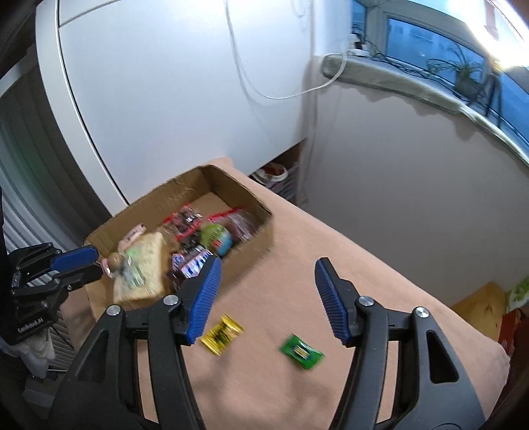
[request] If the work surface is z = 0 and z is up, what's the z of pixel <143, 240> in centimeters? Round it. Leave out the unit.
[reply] 5
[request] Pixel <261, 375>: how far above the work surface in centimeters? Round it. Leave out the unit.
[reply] 0
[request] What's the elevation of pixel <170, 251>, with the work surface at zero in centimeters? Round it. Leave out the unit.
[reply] 2
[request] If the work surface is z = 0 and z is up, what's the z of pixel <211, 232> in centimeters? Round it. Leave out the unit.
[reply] 3
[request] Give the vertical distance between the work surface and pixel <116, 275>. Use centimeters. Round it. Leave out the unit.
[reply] 4
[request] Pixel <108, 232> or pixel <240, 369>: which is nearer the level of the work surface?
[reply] pixel <240, 369>
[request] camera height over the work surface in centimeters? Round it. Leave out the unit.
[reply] 25
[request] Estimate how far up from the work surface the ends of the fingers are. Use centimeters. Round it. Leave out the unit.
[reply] 13
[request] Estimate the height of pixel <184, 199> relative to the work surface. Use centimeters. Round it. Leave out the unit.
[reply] 2
